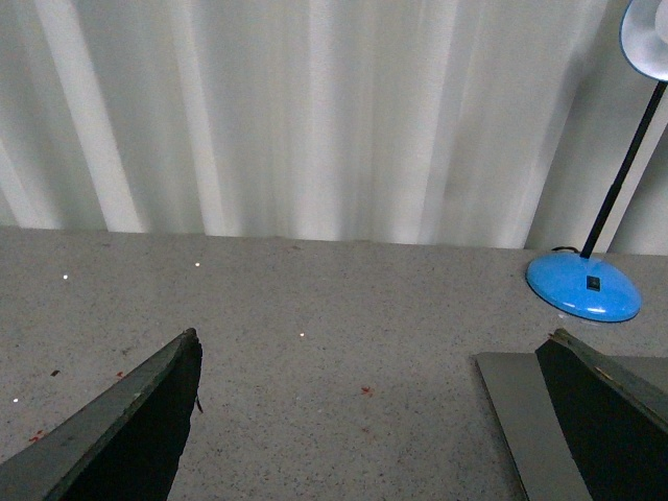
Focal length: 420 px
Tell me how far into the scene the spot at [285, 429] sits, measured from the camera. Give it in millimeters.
357 mm.
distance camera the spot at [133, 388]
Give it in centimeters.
8 cm.
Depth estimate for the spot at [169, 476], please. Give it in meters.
0.09 m.
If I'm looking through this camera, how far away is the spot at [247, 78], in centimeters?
54 cm.
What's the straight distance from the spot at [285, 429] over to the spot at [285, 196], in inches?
14 in.
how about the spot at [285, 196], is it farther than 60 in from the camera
Nope.
